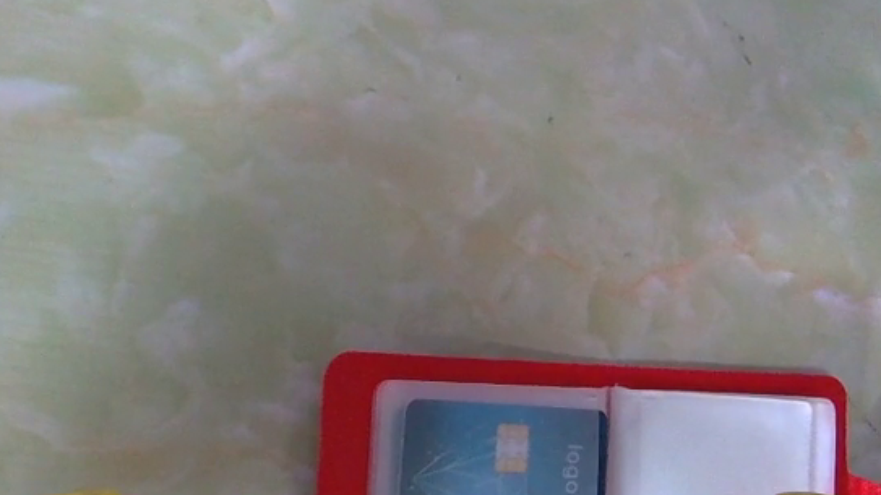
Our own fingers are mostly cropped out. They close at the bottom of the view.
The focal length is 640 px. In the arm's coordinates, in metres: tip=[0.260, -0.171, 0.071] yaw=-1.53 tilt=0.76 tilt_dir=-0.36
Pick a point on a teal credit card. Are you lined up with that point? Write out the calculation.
Teal credit card: at (498, 484)
Spot straight below the gripper: (367, 457)
Gap right in the image: about 0.030 m
Gap up in the image: about -0.006 m
Image right, in the arm's axes = (cos(yaw), sin(yaw)) = (cos(-1.53), sin(-1.53)) = (0.041, -0.999)
Image up, in the arm's axes = (-sin(yaw), cos(yaw)) = (0.999, 0.041)
Move = gap right * image right + gap up * image up = 0.030 * (0.041, -0.999) + (-0.006) * (0.999, 0.041) = (-0.005, -0.030) m
Target = tip + move = (0.260, -0.171) + (-0.005, -0.030) = (0.255, -0.201) m
Distance to move = sqrt((-0.005)^2 + (-0.030)^2) = 0.030 m
Lined up (within 0.02 m)? 0.030 >= 0.02, so no
